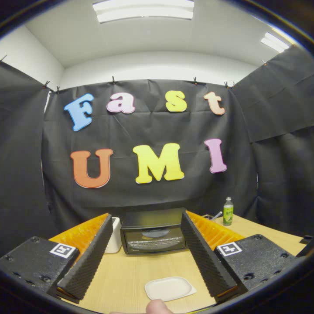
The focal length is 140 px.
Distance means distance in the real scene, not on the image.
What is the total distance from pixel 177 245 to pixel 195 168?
65.6 centimetres

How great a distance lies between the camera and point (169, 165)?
1.000m

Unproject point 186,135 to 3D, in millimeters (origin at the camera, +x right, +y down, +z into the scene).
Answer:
(237, -199, 1081)

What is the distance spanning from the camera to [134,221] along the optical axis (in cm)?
57.3

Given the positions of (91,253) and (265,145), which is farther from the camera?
(265,145)

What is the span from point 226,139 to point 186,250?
3.314 feet

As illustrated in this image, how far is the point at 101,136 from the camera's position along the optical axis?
0.952 meters

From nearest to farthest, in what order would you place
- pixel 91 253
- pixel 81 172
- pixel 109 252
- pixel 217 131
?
1. pixel 91 253
2. pixel 109 252
3. pixel 81 172
4. pixel 217 131

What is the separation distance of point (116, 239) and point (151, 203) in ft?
1.456

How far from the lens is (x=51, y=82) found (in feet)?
3.937

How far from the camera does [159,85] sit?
1119 millimetres

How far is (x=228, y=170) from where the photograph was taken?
41.70 inches

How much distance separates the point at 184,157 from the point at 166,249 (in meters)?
0.737

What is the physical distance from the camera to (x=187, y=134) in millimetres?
1082

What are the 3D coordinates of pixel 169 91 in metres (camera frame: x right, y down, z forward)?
(0.121, -0.682, 1.131)

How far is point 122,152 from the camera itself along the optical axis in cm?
96.3

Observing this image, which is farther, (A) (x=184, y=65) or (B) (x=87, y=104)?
(A) (x=184, y=65)
